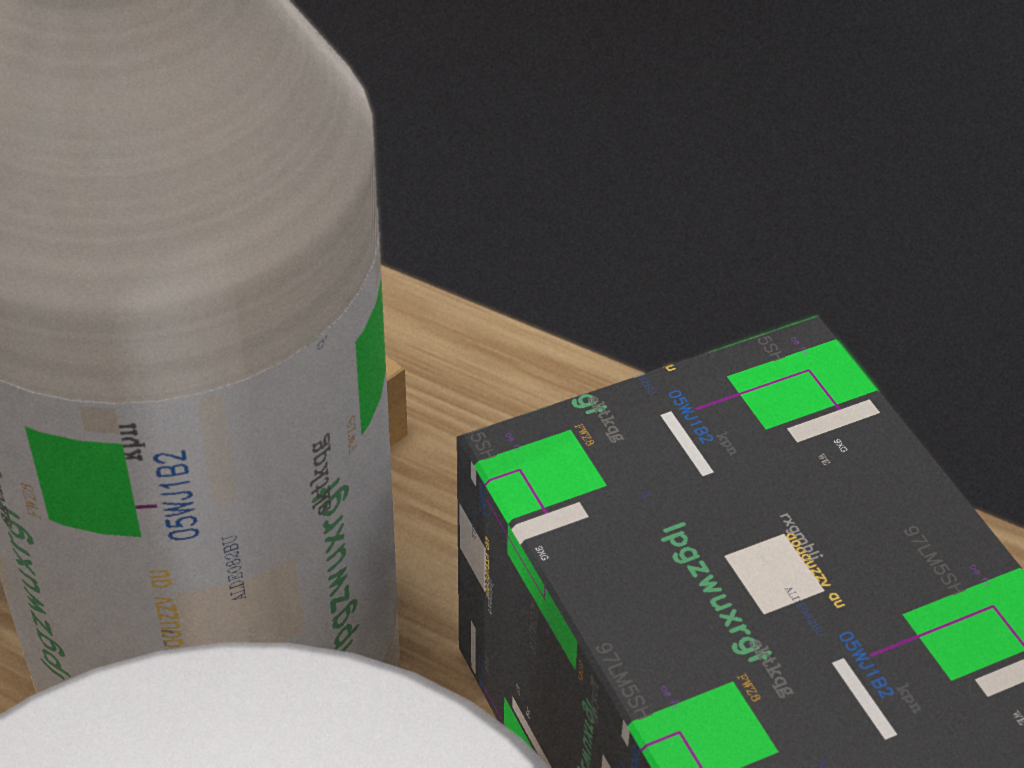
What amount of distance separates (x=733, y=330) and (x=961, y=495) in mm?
1000

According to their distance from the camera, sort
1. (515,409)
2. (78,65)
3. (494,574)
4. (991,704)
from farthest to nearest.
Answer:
(515,409), (494,574), (991,704), (78,65)

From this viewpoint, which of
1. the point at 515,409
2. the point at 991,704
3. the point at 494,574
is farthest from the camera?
the point at 515,409

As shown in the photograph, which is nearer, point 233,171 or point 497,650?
point 233,171

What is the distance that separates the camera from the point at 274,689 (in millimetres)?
181

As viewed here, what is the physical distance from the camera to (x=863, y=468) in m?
0.30

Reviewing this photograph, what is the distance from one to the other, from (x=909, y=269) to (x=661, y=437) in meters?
1.07

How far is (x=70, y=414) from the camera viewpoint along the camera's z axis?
0.25 m

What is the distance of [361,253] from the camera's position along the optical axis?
0.858ft

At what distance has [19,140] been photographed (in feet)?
0.76

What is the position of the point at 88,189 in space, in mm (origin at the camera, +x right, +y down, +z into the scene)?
(-52, -24, 232)

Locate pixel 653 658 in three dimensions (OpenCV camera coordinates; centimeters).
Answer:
(2.1, 4.0, 27.6)

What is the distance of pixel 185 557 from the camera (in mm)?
274

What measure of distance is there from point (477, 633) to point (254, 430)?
0.09 metres

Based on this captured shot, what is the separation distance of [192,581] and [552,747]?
7.0 centimetres

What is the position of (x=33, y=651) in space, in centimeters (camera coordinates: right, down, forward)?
(-7.9, 4.4, 31.1)

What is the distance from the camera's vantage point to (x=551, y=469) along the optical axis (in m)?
0.30

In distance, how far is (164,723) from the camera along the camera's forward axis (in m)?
0.18

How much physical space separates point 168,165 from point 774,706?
0.12m

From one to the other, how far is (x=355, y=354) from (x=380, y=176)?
3.741 ft

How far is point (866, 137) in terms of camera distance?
143.8 centimetres

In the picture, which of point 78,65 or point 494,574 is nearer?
point 78,65

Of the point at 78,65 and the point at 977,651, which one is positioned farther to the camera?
the point at 977,651
